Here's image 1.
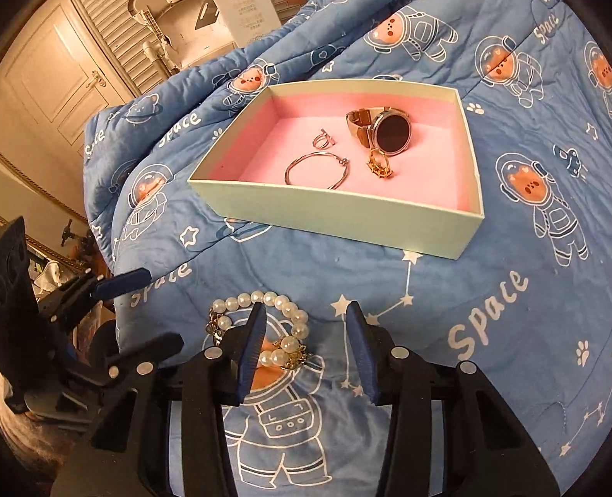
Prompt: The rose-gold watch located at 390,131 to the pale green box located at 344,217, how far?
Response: 95mm.

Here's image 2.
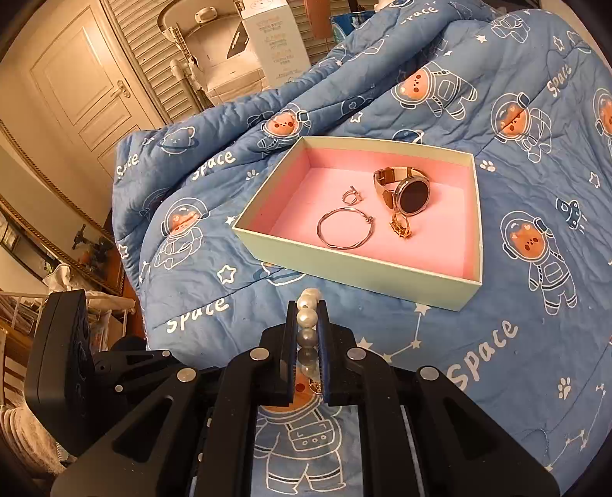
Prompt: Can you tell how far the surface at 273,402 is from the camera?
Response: 67mm.

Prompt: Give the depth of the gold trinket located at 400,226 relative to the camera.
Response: 211mm.

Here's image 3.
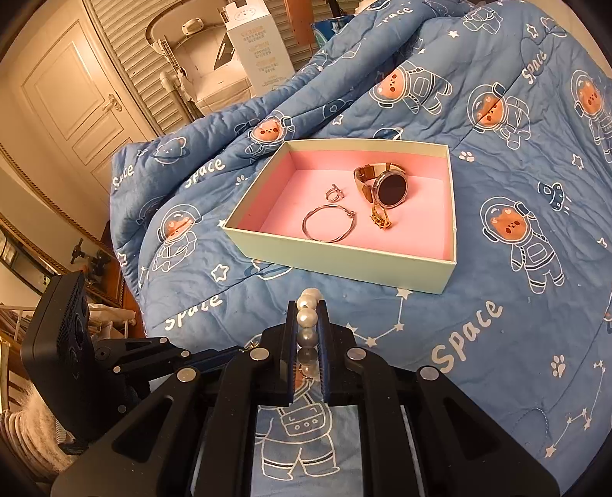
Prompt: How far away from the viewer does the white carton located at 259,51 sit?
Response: 414mm.

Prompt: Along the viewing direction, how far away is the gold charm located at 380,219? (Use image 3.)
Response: 225mm.

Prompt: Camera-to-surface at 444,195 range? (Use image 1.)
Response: 156mm.

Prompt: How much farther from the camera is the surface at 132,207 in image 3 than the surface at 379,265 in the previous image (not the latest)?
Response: 157mm.

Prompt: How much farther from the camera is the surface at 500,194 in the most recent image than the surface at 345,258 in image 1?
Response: 44mm.

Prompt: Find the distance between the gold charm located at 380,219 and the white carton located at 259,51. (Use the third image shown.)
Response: 514mm.

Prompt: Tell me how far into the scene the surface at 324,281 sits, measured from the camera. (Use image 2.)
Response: 202mm.

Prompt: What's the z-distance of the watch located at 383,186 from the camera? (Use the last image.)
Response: 216mm.

